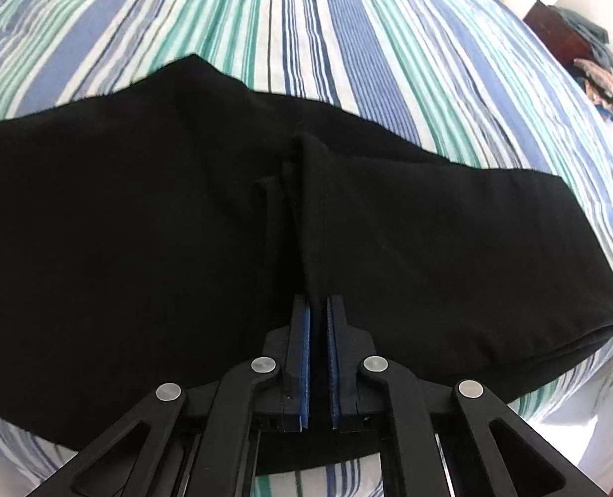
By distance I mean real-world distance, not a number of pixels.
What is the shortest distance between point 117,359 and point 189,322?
0.122ft

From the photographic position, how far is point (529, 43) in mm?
466

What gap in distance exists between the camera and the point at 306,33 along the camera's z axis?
26.5cm

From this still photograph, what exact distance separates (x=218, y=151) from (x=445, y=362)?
154 millimetres

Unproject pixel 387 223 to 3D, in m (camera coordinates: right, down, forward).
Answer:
(0.040, -0.012, 0.150)

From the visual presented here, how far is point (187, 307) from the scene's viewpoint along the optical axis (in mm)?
123

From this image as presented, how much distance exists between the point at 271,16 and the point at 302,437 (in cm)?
36.6

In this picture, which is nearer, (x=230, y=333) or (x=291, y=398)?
(x=291, y=398)

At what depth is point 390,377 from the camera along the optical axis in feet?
0.233

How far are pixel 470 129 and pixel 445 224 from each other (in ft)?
0.534

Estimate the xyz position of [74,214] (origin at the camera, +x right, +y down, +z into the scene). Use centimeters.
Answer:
(-11.7, -1.5, 12.2)

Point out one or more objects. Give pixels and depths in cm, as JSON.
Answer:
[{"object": "pants", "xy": [119, 243], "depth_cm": 12.5}]

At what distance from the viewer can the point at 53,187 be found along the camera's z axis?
122 millimetres

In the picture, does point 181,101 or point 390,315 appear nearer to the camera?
point 390,315

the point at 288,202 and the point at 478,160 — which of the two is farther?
the point at 478,160

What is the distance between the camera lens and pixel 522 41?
452mm

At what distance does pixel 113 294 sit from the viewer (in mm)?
116

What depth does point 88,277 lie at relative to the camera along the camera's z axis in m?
0.115
